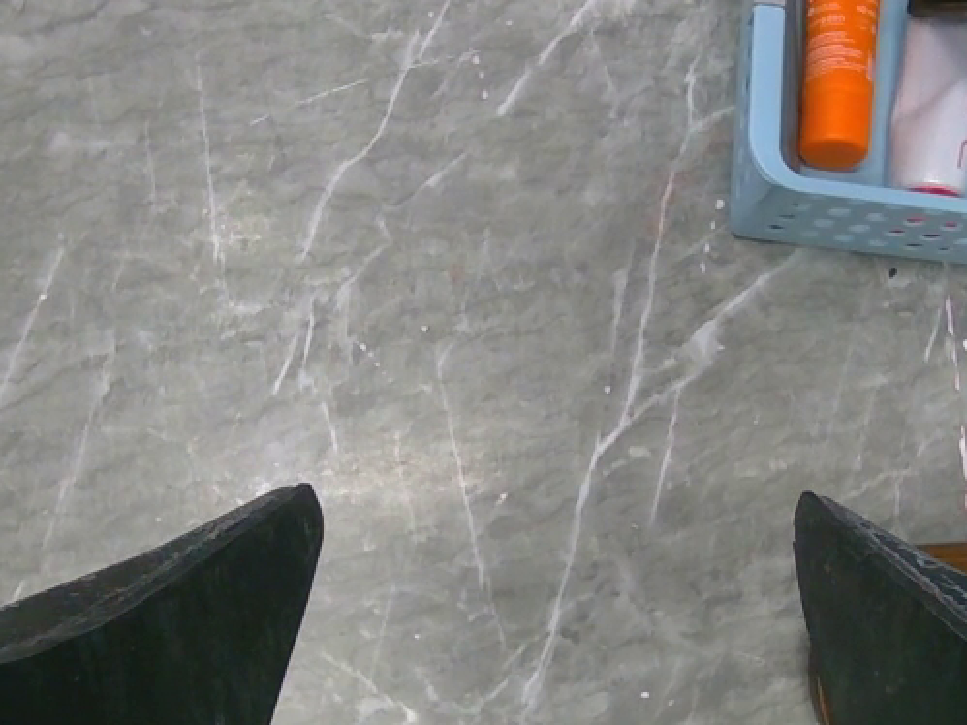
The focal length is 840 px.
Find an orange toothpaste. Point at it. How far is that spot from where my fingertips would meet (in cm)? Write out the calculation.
Where the fingertips would meet: pixel (552, 511), depth ≈ 14.9 cm
Orange toothpaste: pixel (842, 49), depth ≈ 34.9 cm
Ahead = object depth − fingertip depth = 34.9 − 14.9 = 20.0 cm
Right of the fingertips ≈ 11.3 cm
Down from the fingertips ≈ -17.0 cm
Total distance = √(ahead² + right² + down²) = √(20.0² + 11.3² + (-17.0)²) = 28.6 cm
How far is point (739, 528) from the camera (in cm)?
35.1
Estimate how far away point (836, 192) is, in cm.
28.3
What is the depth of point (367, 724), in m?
0.33
